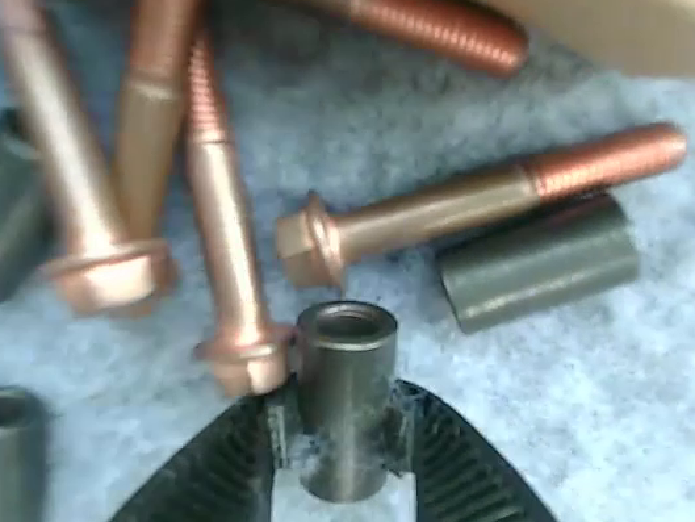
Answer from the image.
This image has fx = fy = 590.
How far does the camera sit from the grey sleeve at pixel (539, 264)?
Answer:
113 millimetres
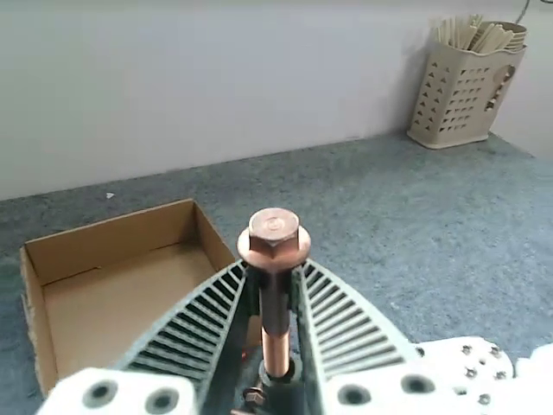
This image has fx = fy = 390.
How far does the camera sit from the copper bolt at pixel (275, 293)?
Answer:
120 millimetres
